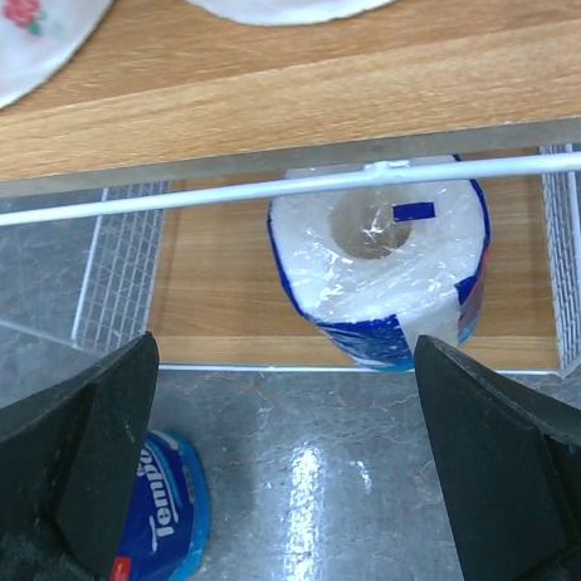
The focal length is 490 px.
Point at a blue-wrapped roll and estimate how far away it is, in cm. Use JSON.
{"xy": [380, 260], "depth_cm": 22.3}
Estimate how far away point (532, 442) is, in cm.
7.8
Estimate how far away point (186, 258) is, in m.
0.40
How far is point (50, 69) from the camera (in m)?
0.14
